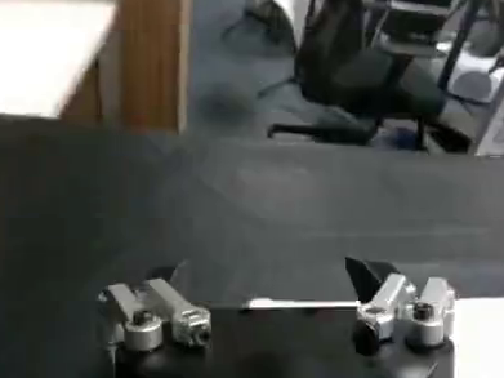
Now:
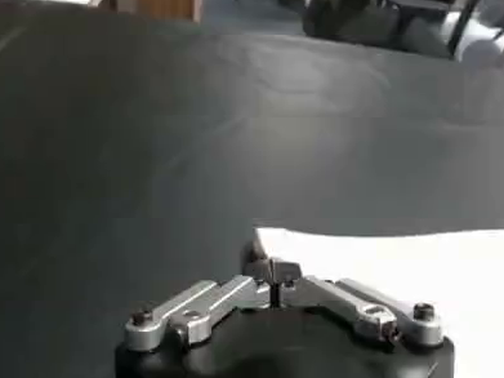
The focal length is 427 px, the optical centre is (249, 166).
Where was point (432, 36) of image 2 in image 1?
[425, 77]
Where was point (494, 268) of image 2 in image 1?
out of view
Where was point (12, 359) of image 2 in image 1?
out of view
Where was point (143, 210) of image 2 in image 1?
out of view
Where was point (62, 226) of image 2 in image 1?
out of view
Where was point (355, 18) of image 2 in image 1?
[348, 64]
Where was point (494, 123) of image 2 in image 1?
out of view
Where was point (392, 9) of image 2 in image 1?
[385, 55]
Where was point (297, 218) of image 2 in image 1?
out of view
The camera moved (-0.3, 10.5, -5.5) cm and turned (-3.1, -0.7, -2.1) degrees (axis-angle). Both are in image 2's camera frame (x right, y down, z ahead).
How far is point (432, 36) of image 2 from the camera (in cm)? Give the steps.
Same point in image 1: (425, 77)
Lens distortion: small
Corrected for the turn = (425, 77) rotated by (3.1, 0.7, 2.1) degrees = (437, 59)
Disparity in y = 59 - 36 = 23 px
Pixels from centre = 59 - 166 = -107 px
Depth = (focal length · move down - pixels from centre · move ahead) / disparity = (427 · 10.5 - (-107) · (-5.5)) / 23 = (4483.5 - 588.5) / 23 = 3895 / 23 = 169.3 cm
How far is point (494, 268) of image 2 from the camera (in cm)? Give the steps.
Same point in image 1: out of view, so can't triangulate
Depth ≈ 24.5 cm
